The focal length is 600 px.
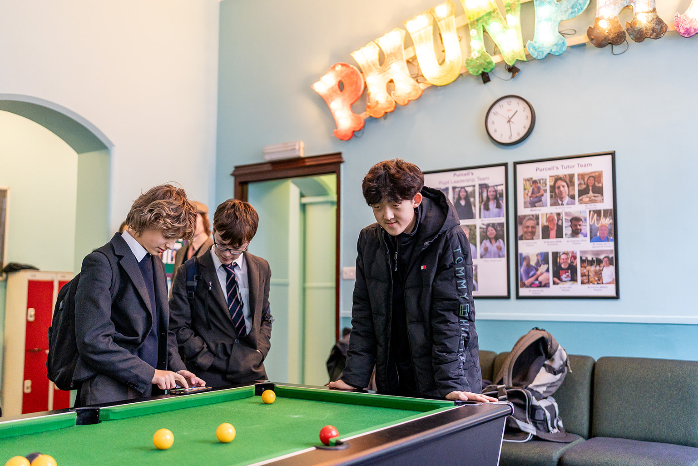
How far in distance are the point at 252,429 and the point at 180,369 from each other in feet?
3.10

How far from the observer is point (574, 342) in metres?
3.69

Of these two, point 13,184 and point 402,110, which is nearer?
point 402,110

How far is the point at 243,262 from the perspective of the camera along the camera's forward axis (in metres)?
2.89

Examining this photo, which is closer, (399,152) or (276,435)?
(276,435)

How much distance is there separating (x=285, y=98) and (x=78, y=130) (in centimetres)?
167

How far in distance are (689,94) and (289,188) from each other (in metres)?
3.48

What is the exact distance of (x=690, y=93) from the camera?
11.4ft

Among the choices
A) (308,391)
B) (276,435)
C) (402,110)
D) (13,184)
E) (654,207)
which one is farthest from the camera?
(13,184)

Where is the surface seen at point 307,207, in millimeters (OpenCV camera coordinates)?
(-435, -267, 6269)

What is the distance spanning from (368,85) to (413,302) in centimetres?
269

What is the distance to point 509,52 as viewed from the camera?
3.92m

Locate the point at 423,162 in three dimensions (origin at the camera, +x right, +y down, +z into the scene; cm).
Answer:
(55, -52, 438)

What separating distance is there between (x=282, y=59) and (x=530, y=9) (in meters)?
2.17

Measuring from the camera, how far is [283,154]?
504 centimetres

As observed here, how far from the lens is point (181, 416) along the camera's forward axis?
72.3 inches

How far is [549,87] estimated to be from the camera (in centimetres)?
390

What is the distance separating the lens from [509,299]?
393 cm

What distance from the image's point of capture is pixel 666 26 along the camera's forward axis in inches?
138

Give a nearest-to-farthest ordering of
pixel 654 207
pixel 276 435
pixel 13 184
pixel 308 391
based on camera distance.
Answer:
pixel 276 435 < pixel 308 391 < pixel 654 207 < pixel 13 184

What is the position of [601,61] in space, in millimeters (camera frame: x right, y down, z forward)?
(1586, -1076, 3743)

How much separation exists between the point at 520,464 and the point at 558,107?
2.22m

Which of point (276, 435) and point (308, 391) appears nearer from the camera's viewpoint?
point (276, 435)
